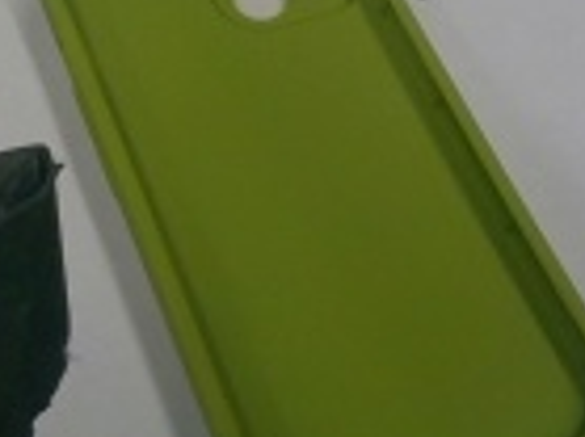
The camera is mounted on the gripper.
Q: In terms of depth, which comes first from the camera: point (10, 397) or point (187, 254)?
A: When point (10, 397) and point (187, 254) are compared by distance to the camera, the closer is point (10, 397).
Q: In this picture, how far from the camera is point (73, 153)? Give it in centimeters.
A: Along the camera's viewing axis, point (73, 153) is 19.7 cm out.
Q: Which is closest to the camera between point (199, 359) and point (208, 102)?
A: Between point (208, 102) and point (199, 359), the nearer to the camera turns out to be point (199, 359).
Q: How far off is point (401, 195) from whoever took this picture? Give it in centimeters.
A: Point (401, 195) has a depth from the camera of 19.7 cm.
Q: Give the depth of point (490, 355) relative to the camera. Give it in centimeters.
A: Point (490, 355) lies at roughly 18.5 cm from the camera.
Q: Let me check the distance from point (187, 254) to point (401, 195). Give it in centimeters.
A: A string stretched from point (187, 254) to point (401, 195) would measure 4.7 cm.
